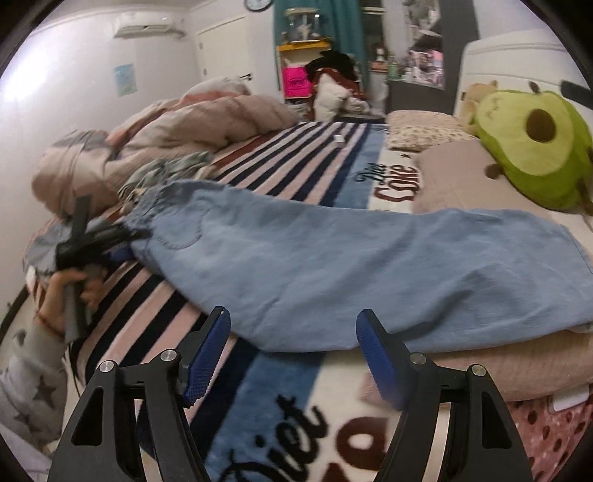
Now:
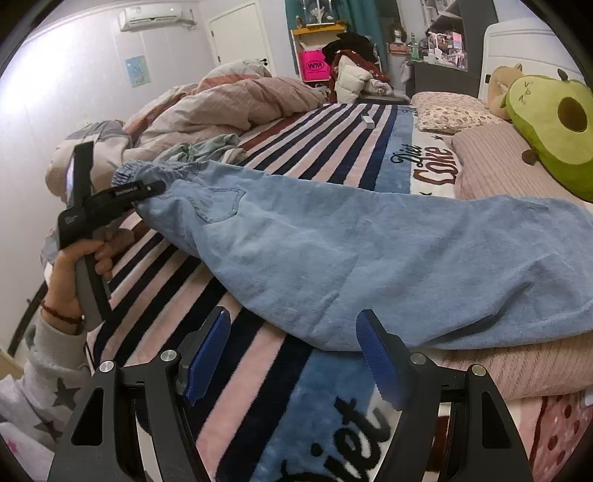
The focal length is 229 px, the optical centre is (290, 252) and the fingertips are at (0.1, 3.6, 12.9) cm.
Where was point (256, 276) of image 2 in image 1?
[206, 287]
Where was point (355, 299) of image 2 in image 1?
[293, 304]
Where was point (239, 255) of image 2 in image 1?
[197, 270]
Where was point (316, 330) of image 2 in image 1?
[256, 332]
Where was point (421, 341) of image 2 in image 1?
[354, 345]
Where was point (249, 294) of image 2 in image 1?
[201, 302]
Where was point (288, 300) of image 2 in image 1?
[233, 306]
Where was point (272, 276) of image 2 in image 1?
[220, 286]
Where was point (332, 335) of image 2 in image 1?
[270, 337]
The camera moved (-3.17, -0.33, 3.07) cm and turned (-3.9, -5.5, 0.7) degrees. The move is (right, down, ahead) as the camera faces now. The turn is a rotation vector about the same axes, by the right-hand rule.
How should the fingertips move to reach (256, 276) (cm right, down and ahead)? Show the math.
In image 1: (206, 287)
Lens distortion: too large to triangulate
Depth by eye ≈ 22.2 cm
Right of the camera = (x - centre x) * depth / focal length = (256 - 290) * 22.2 / 229 = -3.3 cm
Down from the camera = (y - centre y) * depth / focal length = (276 - 252) * 22.2 / 229 = 2.3 cm
Offset = (right, down, depth) - fingertips = (-3.3, 2.3, 22.2) - (0.1, 3.6, 12.9) = (-3.4, -1.3, 9.3) cm
Between the fingers? no
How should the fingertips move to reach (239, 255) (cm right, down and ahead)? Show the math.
In image 1: (197, 270)
Lens distortion: too large to triangulate
Depth by eye ≈ 23.2 cm
Right of the camera = (x - centre x) * depth / focal length = (239 - 290) * 23.2 / 229 = -5.2 cm
Down from the camera = (y - centre y) * depth / focal length = (255 - 252) * 23.2 / 229 = 0.3 cm
Offset = (right, down, depth) - fingertips = (-5.2, 0.3, 23.2) - (0.1, 3.6, 12.9) = (-5.3, -3.3, 10.3) cm
Between the fingers? no
